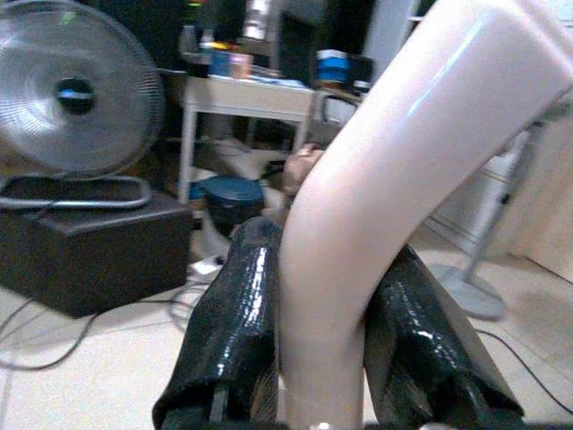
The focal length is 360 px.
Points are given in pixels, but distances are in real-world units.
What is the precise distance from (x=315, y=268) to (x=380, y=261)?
12mm

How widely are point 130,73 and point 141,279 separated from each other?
54.3cm

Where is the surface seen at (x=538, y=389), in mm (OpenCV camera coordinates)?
(712, 509, 1024)

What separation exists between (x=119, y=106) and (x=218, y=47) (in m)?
0.45

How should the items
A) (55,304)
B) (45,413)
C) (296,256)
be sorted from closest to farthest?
(296,256) → (45,413) → (55,304)

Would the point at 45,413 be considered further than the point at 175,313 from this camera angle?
No

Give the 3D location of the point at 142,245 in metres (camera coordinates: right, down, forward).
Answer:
(-0.382, 0.099, 0.970)

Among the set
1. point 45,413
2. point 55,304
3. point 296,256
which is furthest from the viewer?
point 55,304

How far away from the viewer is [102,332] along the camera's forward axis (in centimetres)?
91.6

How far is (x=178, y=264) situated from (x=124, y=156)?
34.6cm

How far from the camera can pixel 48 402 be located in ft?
2.49

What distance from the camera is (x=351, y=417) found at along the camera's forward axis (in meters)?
0.08

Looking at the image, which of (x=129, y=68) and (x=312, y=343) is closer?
(x=312, y=343)

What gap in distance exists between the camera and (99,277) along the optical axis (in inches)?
36.54

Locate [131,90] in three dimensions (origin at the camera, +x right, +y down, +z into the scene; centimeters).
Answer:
(-39.0, -29.6, 91.4)

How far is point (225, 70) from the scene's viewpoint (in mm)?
1214

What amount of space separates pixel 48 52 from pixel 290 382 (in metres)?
0.99

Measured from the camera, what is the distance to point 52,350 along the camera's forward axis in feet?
2.80

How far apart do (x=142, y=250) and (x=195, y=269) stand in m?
0.23

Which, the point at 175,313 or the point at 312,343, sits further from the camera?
the point at 175,313

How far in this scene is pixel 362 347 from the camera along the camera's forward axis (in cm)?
7.5

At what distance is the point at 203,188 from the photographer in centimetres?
119.4

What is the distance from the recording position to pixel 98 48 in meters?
0.87
